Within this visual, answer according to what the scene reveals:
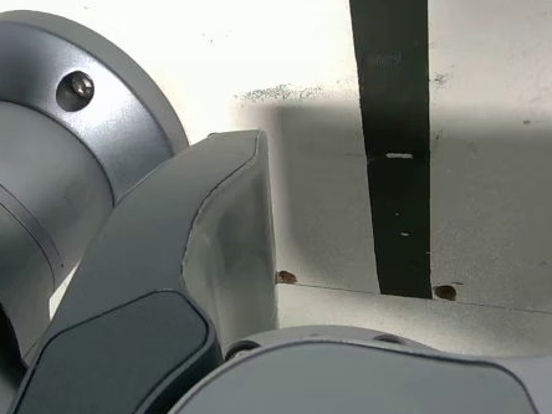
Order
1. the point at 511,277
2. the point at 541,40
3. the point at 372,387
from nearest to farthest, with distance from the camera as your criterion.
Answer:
the point at 372,387 < the point at 541,40 < the point at 511,277

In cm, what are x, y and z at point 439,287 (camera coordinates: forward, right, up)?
(18.8, 6.2, -3.1)

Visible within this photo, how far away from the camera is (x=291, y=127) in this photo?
0.159 meters

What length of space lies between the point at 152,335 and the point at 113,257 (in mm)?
19

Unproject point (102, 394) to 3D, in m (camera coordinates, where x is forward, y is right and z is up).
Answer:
(0.063, -0.022, -0.024)

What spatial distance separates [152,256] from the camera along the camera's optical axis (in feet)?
0.266

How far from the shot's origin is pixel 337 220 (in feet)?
0.592

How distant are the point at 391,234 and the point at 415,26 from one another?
77mm

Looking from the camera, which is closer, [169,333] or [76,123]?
[169,333]

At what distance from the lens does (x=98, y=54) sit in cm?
15.1

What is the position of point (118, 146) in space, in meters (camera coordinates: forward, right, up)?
(0.162, -0.053, 0.021)

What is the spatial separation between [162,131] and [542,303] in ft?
0.487

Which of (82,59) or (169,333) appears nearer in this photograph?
(169,333)

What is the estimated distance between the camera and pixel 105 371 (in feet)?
0.215

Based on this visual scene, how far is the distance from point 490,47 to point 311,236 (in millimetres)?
93

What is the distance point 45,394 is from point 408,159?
0.123m

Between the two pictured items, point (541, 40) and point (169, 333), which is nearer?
point (169, 333)

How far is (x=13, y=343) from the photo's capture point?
0.442ft

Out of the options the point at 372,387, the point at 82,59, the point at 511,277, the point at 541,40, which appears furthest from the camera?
the point at 511,277

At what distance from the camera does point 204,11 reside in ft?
0.460

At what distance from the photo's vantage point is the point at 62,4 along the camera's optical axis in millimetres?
151

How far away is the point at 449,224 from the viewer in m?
0.167

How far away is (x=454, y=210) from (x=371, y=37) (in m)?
0.065
